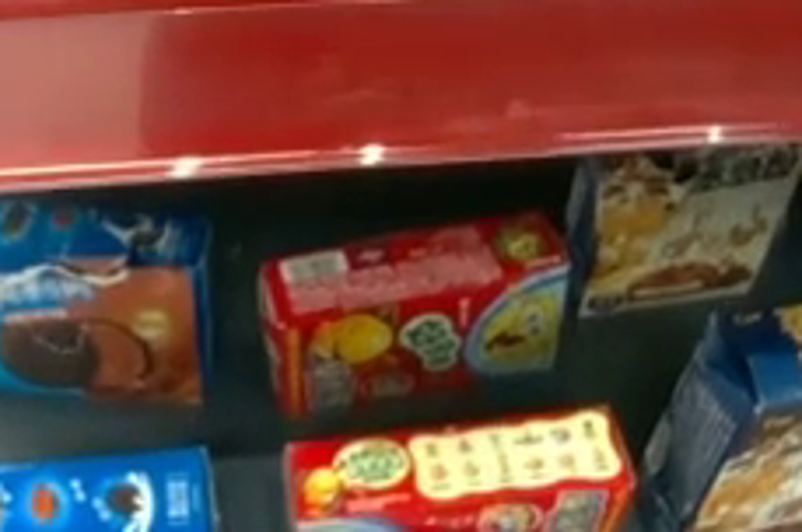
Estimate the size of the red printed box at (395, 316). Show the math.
Real size ~ 15.2 cm
Edge pixels: (264, 340), (564, 286)
Size in the image = sqrt((564 - 264)**2 + (340 - 286)**2) = 305 px
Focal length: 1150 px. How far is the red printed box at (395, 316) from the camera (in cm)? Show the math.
Depth = focal length * real size / size in the image = 1150 * 15.2 / 305 = 57.3 cm
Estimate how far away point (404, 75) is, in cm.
23.6
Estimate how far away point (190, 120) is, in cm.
23.9
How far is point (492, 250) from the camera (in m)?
0.58
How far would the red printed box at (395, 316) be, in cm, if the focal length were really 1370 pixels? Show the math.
Depth = focal length * real size / size in the image = 1370 * 15.2 / 305 = 68.3 cm
